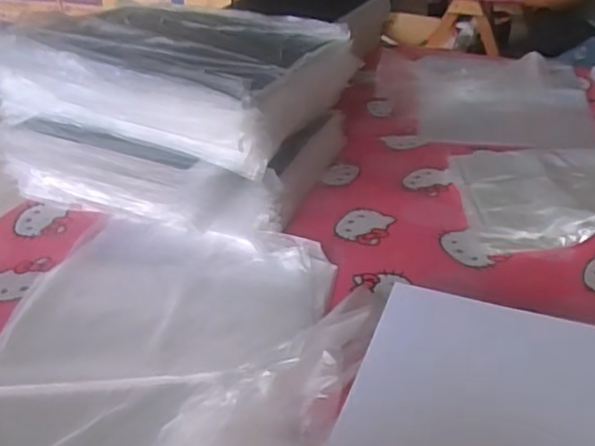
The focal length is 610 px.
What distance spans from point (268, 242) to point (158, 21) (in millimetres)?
395

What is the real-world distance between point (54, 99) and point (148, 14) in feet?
0.769

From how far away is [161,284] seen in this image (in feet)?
2.425

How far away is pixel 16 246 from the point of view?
33.23 inches

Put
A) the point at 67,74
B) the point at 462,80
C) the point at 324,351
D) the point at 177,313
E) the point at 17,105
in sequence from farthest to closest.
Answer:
the point at 462,80 > the point at 17,105 > the point at 67,74 > the point at 177,313 > the point at 324,351

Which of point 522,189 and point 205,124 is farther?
point 522,189

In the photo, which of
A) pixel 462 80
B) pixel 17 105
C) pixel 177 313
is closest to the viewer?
pixel 177 313

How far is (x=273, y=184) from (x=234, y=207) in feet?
0.199

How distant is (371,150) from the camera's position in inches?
40.05

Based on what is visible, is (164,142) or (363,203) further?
(363,203)

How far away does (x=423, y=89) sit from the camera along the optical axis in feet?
3.836

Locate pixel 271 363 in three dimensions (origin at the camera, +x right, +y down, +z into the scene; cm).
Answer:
(-2.3, 12.8, 55.6)

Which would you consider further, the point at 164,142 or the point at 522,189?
the point at 522,189

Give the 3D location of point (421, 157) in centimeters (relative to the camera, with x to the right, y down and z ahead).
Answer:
(20.5, -10.9, 99.0)

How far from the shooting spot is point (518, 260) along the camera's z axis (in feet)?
2.443

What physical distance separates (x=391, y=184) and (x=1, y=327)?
549 mm

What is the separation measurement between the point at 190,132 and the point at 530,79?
79.8cm

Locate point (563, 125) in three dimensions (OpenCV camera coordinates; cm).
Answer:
(48.6, -17.8, 106.9)

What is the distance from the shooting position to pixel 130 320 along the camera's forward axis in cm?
69.1

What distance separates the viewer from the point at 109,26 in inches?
35.10

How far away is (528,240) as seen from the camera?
769mm

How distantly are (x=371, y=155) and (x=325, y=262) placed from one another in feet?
1.035

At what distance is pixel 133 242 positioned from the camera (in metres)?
0.822
